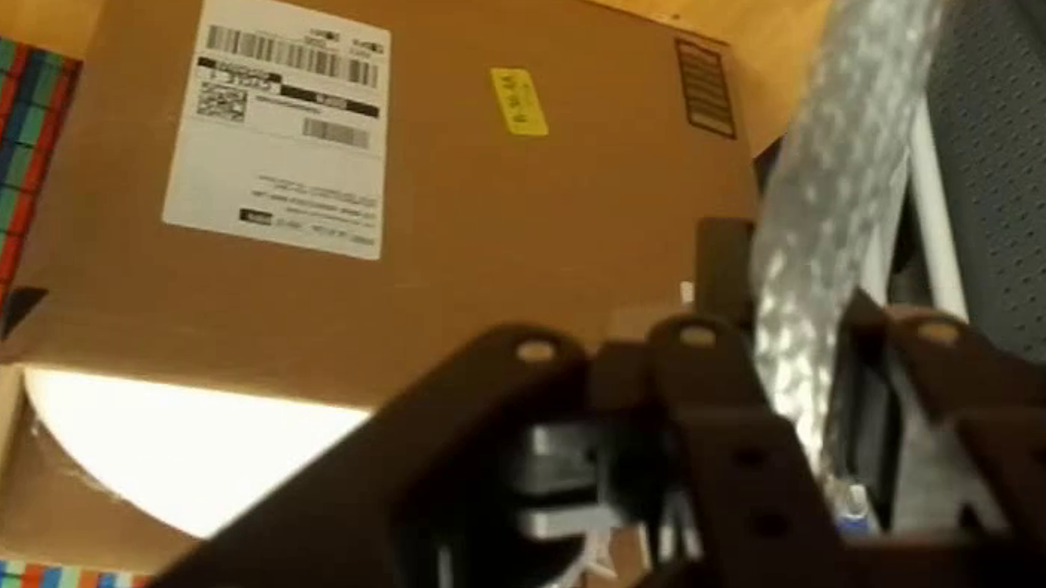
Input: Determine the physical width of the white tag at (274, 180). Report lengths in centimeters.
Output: Looks like 10.1 centimeters.
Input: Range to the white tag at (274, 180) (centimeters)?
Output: I'd estimate 53.1 centimeters.
